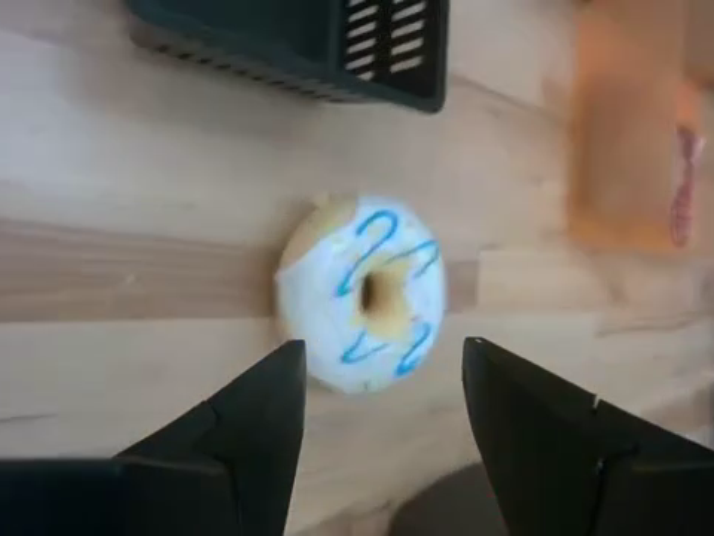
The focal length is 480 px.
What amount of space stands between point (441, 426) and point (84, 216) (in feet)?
0.68

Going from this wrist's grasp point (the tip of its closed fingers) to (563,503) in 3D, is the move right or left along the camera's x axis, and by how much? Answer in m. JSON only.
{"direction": "right", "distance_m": 0.021}

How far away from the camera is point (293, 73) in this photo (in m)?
0.15

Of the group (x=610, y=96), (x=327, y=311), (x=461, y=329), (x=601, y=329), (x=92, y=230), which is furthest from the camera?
(x=601, y=329)

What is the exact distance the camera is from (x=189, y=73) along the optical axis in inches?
7.08

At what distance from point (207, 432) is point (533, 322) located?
0.29 m

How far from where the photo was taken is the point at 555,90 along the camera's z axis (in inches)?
12.98

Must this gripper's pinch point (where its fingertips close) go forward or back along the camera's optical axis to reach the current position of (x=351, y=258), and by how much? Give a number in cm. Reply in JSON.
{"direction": "forward", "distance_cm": 8.2}

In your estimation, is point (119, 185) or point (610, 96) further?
point (610, 96)

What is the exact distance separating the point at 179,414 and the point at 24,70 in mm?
128

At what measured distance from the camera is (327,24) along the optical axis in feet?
0.69

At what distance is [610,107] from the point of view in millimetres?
323

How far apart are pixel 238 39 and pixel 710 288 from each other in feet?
1.91

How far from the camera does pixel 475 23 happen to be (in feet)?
0.91

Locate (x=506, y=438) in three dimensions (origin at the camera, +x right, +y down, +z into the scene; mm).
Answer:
(26, 30, 84)

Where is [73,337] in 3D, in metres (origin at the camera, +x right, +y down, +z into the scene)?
(-0.096, 0.023, 0.159)

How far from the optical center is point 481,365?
0.09m

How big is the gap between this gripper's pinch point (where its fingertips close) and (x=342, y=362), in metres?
0.09

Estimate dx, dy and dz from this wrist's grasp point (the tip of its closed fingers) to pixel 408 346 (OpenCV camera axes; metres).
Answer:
(0.015, 0.014, 0.103)

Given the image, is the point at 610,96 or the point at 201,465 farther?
the point at 610,96

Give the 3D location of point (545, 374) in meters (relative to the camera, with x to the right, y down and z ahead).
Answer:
(0.033, 0.019, 0.085)

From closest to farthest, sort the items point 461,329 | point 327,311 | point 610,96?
point 327,311 < point 461,329 < point 610,96

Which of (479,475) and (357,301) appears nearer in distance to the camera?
(357,301)

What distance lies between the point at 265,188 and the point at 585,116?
0.824 feet

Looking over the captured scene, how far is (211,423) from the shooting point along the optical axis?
66mm

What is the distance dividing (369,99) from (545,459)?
13.4 cm

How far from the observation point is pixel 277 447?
2.98 inches
